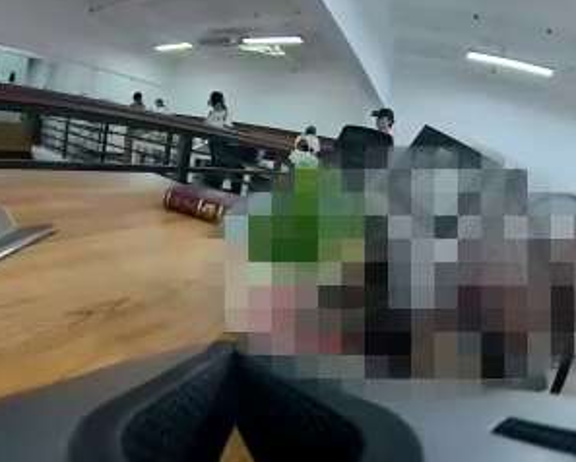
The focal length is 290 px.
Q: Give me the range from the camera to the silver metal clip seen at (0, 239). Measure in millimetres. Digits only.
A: 249
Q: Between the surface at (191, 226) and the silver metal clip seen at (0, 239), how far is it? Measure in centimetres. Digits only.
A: 33.1
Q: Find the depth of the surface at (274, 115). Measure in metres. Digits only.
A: 5.029
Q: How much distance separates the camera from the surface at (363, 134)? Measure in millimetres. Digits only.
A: 1605
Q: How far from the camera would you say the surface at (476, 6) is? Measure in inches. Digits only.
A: 114.9
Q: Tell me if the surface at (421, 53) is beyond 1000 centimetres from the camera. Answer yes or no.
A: No.
